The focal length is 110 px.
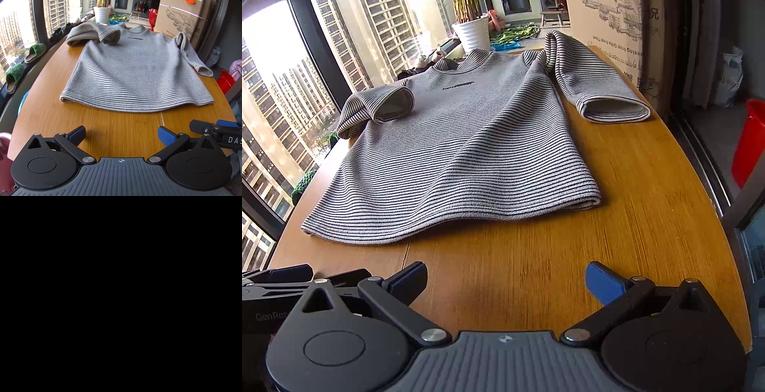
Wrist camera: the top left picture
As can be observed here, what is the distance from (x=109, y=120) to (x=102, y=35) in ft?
0.733

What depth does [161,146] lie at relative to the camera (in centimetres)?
15.3

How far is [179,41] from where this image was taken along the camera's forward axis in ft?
1.146

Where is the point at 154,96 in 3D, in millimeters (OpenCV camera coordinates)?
(61, -6, 203)

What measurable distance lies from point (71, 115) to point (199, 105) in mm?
249

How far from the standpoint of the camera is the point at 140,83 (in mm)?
221

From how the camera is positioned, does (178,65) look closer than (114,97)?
No

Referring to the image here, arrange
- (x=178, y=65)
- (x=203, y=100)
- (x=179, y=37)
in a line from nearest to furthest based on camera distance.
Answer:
(x=203, y=100), (x=178, y=65), (x=179, y=37)

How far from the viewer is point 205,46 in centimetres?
102.2

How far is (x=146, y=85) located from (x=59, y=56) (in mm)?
247

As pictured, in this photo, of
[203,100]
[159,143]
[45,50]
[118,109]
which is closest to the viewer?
[159,143]

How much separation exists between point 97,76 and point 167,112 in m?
0.148

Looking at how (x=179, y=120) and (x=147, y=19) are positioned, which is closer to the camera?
(x=179, y=120)

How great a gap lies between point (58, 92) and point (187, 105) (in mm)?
258

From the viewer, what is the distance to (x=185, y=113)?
195 millimetres

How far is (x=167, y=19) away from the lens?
790 mm

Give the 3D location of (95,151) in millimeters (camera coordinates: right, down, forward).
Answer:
(-35, 71, 140)

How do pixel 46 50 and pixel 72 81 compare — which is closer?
pixel 72 81

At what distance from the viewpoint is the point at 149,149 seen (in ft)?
0.490

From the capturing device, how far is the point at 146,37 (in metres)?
0.392

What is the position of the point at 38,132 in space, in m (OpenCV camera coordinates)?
(-0.133, 0.052, 0.141)

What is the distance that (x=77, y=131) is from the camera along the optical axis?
0.115 metres

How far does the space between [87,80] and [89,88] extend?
2.1cm
